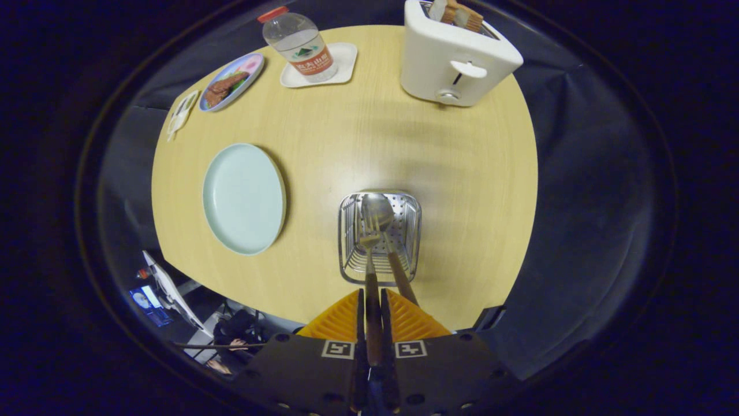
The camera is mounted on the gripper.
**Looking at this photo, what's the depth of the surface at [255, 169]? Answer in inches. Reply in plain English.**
The estimated depth of the surface at [255, 169] from the camera is 10.0 in.

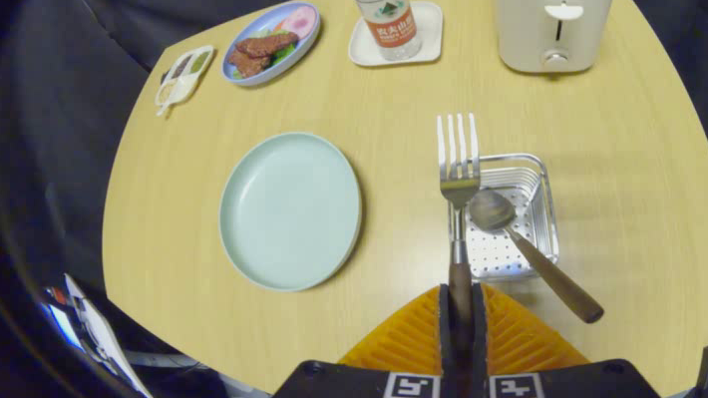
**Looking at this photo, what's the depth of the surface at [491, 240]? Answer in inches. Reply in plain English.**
The estimated depth of the surface at [491, 240] from the camera is 11.3 in.

